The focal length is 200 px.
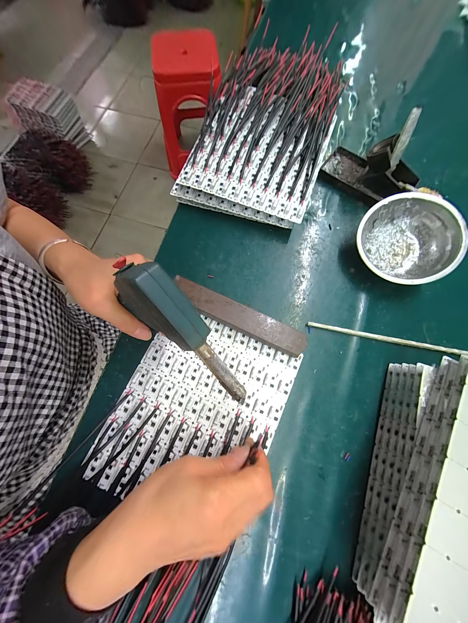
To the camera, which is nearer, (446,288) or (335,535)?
(335,535)

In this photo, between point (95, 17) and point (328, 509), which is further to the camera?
point (95, 17)

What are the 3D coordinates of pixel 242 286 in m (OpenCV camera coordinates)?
(0.013, -0.037, 0.301)

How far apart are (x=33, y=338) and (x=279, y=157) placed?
397 mm

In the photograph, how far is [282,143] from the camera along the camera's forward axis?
32.7 cm

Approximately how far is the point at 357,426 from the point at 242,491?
18.0 cm

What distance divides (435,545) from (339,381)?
14.5 cm

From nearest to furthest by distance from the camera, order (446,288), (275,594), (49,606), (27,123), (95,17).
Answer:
(49,606) < (275,594) < (446,288) < (27,123) < (95,17)

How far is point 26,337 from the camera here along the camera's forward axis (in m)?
0.19

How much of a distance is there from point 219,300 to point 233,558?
0.30m

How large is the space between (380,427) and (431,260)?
244 mm

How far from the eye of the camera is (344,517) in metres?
0.23

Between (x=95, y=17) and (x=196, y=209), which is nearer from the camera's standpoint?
(x=196, y=209)

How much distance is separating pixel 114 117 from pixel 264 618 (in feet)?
6.90

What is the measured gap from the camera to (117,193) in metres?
1.10

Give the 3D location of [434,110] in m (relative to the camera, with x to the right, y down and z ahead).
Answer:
(0.373, -0.375, 0.371)

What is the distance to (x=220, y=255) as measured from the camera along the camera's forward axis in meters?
0.31

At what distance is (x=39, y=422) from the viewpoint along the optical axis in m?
0.21

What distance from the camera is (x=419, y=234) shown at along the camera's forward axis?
301 mm

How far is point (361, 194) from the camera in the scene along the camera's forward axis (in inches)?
13.15

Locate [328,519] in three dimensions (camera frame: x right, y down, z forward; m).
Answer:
(0.110, 0.243, 0.232)

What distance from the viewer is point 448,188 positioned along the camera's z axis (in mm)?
356

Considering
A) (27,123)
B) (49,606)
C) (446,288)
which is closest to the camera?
(49,606)
